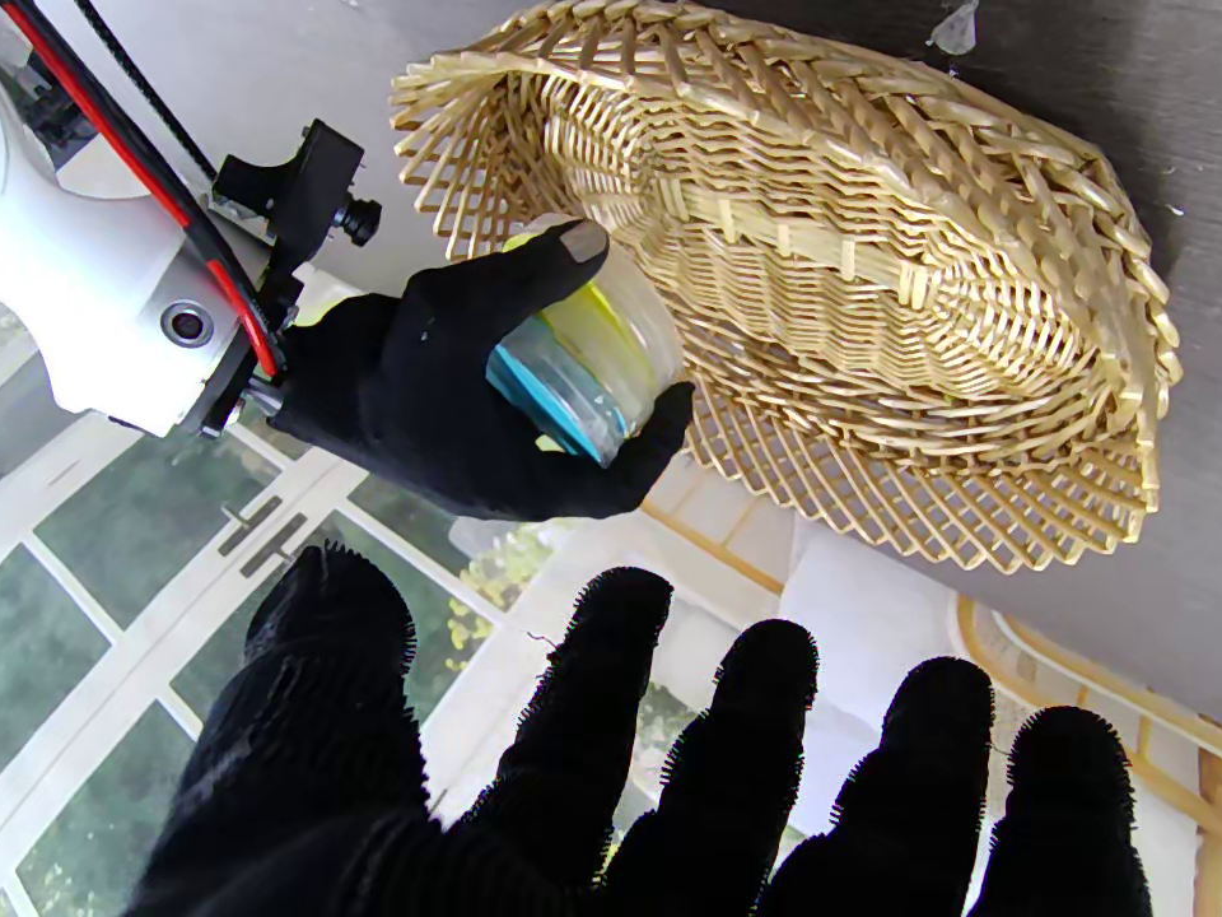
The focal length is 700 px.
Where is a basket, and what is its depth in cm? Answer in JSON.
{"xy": [887, 243], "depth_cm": 25.2}
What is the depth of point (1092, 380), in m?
0.23
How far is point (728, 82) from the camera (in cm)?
17.0
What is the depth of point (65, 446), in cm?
74.6
